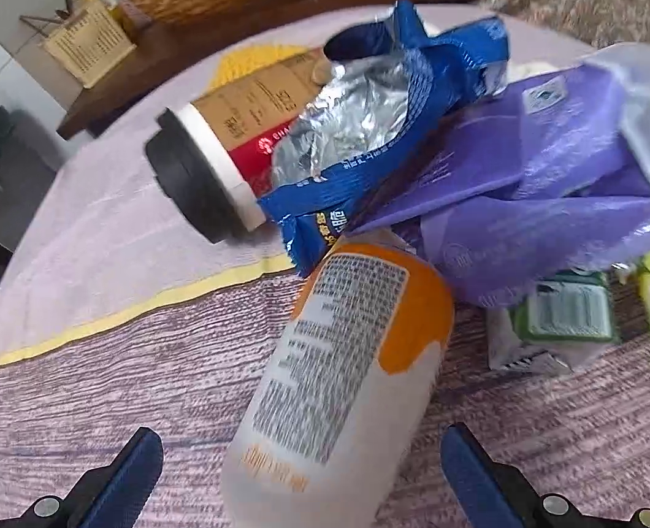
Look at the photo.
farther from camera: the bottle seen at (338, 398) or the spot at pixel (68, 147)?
The spot at pixel (68, 147), I'd say.
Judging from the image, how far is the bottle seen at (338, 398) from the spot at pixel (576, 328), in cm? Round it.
Estimated: 8cm.
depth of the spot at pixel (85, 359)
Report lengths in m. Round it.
It's about 0.22m away.
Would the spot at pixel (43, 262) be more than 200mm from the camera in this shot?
Yes
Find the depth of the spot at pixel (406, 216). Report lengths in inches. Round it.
It's about 5in away.
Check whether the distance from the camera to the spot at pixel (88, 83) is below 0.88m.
Yes
